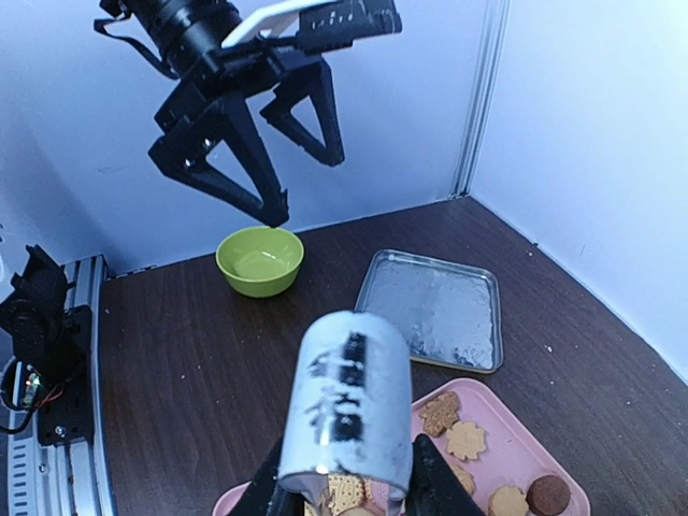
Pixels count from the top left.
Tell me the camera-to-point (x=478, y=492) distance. About 10.8 inches.
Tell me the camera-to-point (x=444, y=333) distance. About 17.0 inches.
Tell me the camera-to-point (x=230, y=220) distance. About 22.7 inches.
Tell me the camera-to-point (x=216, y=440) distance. About 12.0 inches.
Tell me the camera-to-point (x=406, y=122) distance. About 24.7 inches.
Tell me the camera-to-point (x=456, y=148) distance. About 28.3 inches.
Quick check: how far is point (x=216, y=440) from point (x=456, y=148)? About 26.5 inches.
